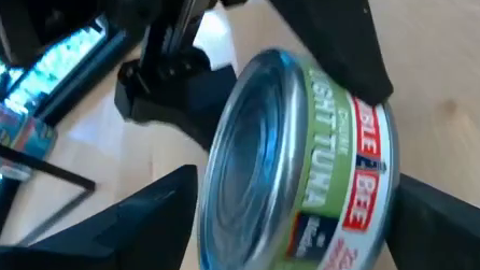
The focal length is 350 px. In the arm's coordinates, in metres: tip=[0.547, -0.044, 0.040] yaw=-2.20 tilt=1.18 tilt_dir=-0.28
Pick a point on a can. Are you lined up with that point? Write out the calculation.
Can: pixel (300, 183)
Spot straight below the gripper: (359, 230)
Gap right in the image ≈ 0.014 m, after correcting for the viewing angle (in raw pixels, the point is left of the landing spot)
Gap up in the image ≈ -0.013 m, after correcting for the viewing angle (in raw pixels, the point is above the landing spot)
Image right, in the arm's axes = (cos(yaw), sin(yaw)) = (cos(-2.20), sin(-2.20)) = (-0.589, -0.808)
Image up, in the arm's axes = (-sin(yaw), cos(yaw)) = (0.808, -0.589)
Move = gap right * image right + gap up * image up = 0.014 * (-0.589, -0.808) + (-0.013) * (0.808, -0.589) = (-0.019, -0.004) m
New position = tip + move = (0.547, -0.044) + (-0.019, -0.004) = (0.528, -0.048) m
Length of the move = sqrt((-0.019)^2 + (-0.004)^2) = 0.019 m
Lined up (within 0.02 m)? 0.019 < 0.02, so yes
